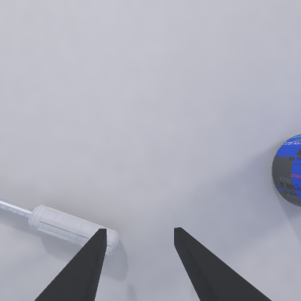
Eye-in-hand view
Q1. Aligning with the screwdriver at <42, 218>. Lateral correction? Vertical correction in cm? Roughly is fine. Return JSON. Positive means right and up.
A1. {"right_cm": -8, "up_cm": 1}

